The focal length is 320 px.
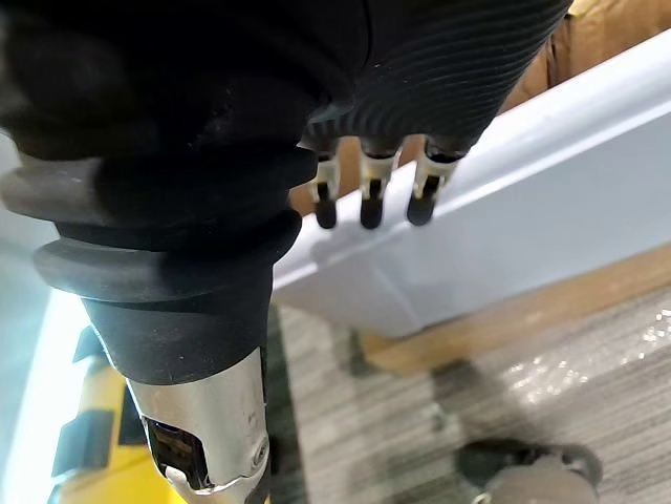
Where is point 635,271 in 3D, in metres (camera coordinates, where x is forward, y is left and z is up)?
(0.387, -0.380, -0.007)

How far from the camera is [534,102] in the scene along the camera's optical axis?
0.132 metres

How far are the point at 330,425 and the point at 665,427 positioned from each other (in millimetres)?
504

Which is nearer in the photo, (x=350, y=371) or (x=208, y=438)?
(x=208, y=438)

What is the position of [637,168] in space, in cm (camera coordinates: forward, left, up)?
(16.1, -16.0, 5.0)

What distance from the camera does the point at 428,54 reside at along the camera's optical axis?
0.063 m

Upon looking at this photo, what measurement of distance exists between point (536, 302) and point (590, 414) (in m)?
0.200

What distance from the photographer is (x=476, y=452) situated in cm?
49.7

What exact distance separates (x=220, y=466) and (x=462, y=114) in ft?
0.402

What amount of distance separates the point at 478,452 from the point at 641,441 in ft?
0.701

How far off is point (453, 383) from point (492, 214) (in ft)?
1.508

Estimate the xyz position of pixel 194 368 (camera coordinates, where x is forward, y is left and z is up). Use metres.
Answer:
(0.077, 0.032, -0.025)

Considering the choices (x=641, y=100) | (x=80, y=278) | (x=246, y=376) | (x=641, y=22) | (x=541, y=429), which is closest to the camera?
(x=80, y=278)

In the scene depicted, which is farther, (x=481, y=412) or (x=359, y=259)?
(x=481, y=412)

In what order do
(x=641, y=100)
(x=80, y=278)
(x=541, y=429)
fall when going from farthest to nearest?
(x=541, y=429) → (x=641, y=100) → (x=80, y=278)

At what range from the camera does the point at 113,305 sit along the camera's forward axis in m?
0.065

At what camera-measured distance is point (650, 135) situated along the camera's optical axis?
0.138m

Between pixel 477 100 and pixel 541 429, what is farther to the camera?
pixel 541 429

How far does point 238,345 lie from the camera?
8.1cm

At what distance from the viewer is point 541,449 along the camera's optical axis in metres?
0.467

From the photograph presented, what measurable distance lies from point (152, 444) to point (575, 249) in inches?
12.51

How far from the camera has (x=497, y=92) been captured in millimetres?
79

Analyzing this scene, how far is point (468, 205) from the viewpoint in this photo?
16.0 cm
